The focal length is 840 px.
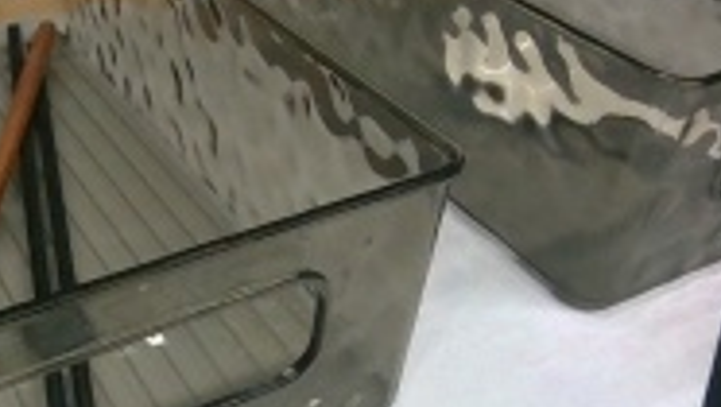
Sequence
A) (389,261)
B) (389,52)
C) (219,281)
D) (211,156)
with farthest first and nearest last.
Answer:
1. (389,52)
2. (211,156)
3. (389,261)
4. (219,281)

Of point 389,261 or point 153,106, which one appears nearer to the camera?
point 389,261

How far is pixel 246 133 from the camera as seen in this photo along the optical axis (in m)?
0.26

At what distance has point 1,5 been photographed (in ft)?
1.17

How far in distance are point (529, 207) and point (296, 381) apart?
0.368 feet

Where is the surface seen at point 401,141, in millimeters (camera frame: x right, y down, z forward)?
(8, -14, 200)

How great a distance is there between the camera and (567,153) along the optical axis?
0.834 feet

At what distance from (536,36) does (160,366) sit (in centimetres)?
13.8

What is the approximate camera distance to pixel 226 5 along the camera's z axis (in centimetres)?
25.0

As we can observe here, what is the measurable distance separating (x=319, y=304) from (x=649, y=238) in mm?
119

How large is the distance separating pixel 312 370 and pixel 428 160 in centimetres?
5.3

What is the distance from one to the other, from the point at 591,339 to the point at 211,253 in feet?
0.48

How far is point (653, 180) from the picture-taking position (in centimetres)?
24.2

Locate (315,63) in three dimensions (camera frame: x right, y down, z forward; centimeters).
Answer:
(-1.2, -3.5, 22.1)

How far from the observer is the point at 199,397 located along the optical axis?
21.6 centimetres

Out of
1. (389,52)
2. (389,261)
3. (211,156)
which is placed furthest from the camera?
(389,52)

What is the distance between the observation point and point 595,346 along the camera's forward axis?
25.6 centimetres

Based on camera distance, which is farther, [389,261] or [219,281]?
[389,261]

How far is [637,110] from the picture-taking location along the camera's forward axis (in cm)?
23.2

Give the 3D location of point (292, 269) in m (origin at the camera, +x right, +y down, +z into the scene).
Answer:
(-0.014, 0.013, 0.167)

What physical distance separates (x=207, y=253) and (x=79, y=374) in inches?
3.35

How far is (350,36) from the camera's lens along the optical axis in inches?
12.85
